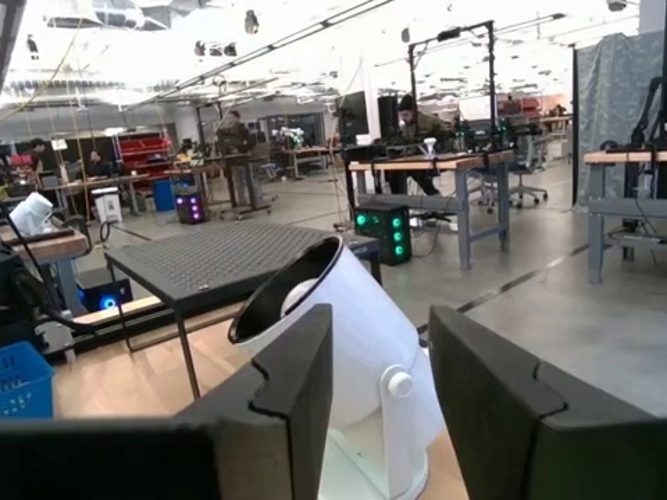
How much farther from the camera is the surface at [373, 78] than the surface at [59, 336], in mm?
4105 mm.
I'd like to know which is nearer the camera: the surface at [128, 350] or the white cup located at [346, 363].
The white cup located at [346, 363].
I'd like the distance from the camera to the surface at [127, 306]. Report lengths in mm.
854 mm.
